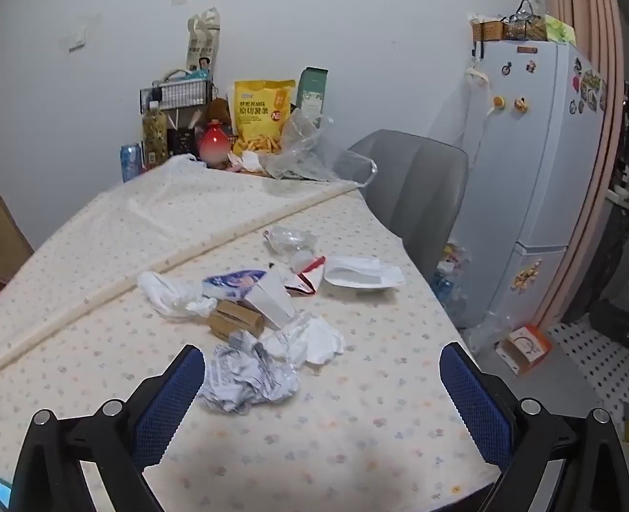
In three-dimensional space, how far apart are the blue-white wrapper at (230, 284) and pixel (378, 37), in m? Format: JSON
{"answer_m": 1.208}

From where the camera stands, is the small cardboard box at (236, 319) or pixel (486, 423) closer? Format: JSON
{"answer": "pixel (486, 423)"}

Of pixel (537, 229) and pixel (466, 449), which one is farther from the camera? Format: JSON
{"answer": "pixel (537, 229)"}

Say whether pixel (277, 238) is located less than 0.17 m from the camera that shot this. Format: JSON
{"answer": false}

